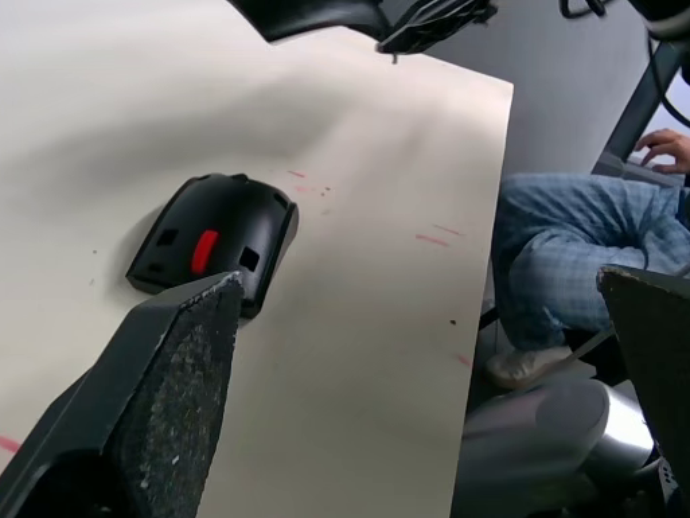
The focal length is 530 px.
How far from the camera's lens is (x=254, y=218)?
0.25m

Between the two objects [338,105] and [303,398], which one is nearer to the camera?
[303,398]

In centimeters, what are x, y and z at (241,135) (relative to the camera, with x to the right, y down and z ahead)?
(-7.4, -9.0, 38.1)

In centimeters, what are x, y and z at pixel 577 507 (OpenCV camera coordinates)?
(16.7, 17.9, 37.5)

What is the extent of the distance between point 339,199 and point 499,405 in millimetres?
251

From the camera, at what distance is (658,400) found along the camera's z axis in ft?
0.27

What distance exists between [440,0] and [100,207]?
23.3cm

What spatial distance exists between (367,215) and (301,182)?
51 mm

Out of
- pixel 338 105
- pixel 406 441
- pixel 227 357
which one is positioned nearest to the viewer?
pixel 227 357

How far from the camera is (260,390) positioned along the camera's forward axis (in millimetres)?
203

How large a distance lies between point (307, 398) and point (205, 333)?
126mm

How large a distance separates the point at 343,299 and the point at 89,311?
0.361 ft

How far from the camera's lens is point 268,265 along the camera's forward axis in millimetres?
241

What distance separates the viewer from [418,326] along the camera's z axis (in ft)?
0.83

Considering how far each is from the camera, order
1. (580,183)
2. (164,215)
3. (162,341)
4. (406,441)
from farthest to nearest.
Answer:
(580,183) → (164,215) → (406,441) → (162,341)

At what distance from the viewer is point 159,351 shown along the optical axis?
0.07 meters

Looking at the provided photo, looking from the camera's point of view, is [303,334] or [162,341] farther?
[303,334]

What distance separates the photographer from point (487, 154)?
0.46 m

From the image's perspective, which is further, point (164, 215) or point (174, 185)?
point (174, 185)

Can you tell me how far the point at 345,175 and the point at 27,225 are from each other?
19.2 centimetres

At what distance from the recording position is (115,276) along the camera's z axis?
0.24 metres

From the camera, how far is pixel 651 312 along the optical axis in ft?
0.27

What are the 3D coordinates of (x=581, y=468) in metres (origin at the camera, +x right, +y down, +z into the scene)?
(0.166, 0.147, 0.364)
